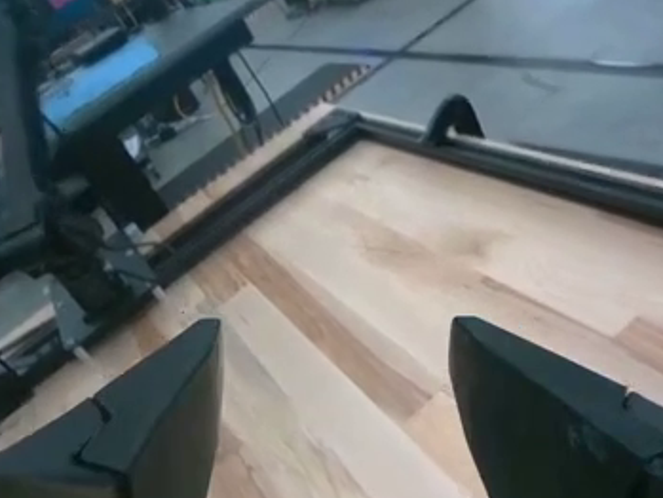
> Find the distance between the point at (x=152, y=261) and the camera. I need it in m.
0.735 m
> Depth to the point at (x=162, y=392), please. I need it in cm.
7.5 cm
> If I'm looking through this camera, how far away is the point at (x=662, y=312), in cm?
39.6 cm
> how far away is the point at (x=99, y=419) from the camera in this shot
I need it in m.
0.067 m
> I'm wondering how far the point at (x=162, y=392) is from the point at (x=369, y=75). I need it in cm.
354.7 cm
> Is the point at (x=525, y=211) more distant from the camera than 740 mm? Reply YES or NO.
NO
